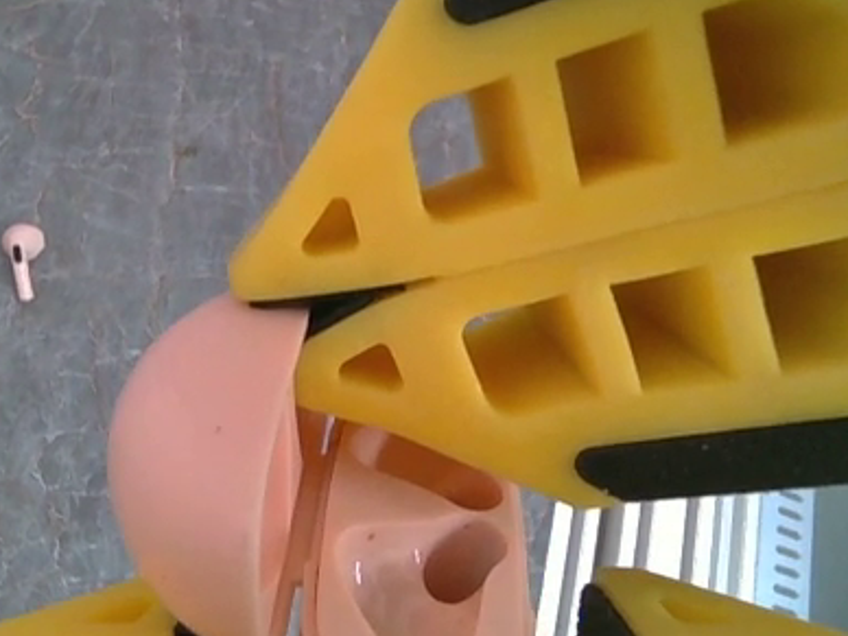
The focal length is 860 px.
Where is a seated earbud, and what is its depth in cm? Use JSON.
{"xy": [22, 241], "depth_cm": 35.8}
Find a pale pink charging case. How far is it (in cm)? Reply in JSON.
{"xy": [241, 510], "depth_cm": 6.6}
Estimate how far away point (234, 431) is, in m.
0.069
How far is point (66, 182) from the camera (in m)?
0.385
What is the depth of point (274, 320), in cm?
8.1
